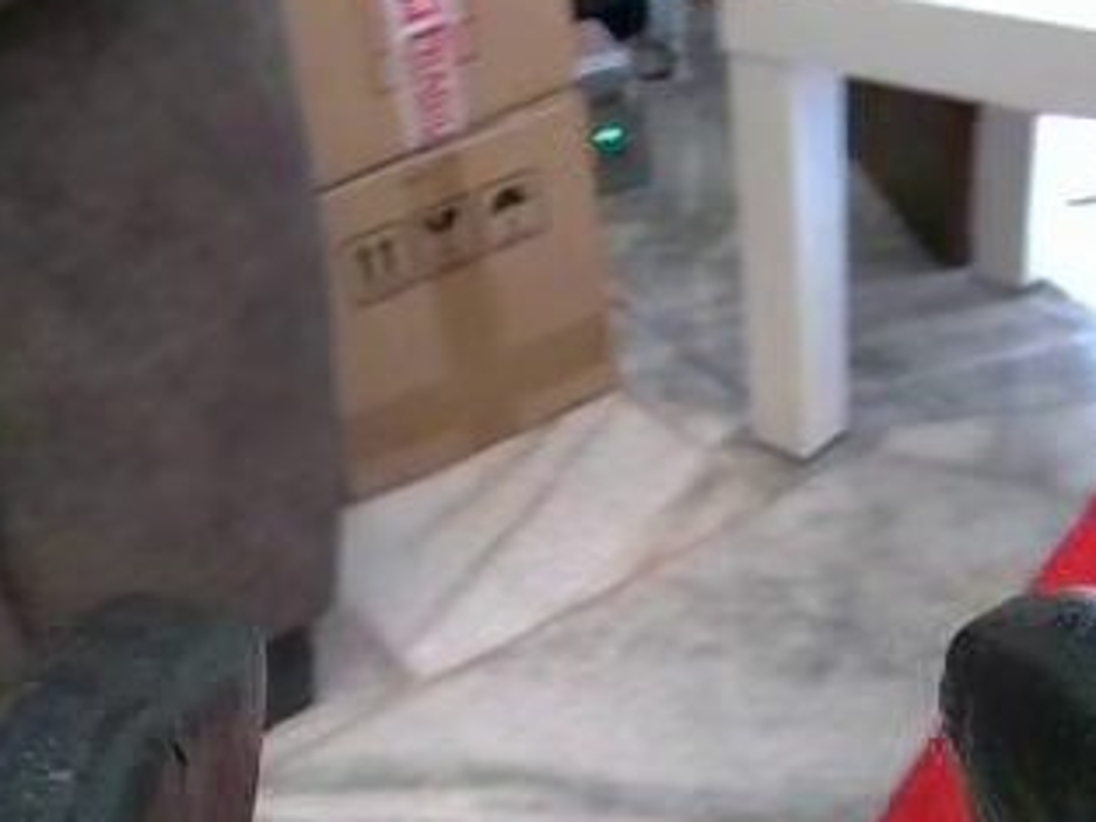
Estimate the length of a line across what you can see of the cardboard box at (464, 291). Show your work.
True span: about 21.6 cm
Endpoints: (443, 149), (488, 447)
Span in pixels = sqrt((488 - 443)^2 + (447 - 149)^2) = 301 px
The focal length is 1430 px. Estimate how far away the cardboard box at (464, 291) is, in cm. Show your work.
Depth = focal length * true span / span in pixels = 1430 * 21.6 / 301 = 102.6 cm
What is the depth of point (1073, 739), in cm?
8.1
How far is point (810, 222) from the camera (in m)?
0.86
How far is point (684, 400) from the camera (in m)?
1.04
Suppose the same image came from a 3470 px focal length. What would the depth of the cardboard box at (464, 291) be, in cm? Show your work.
Depth = focal length * true span / span in pixels = 3470 * 21.6 / 301 = 249.0 cm
